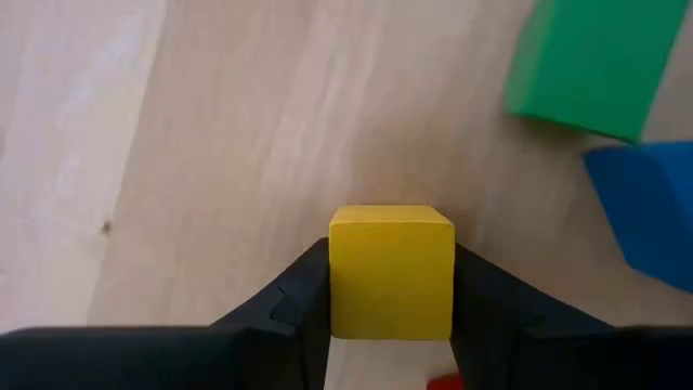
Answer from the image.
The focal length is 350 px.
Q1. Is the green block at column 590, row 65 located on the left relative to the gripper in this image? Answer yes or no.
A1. No.

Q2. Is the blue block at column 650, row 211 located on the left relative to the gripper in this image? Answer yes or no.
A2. No.

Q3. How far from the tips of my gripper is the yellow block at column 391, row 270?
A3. Roughly 28 millimeters.

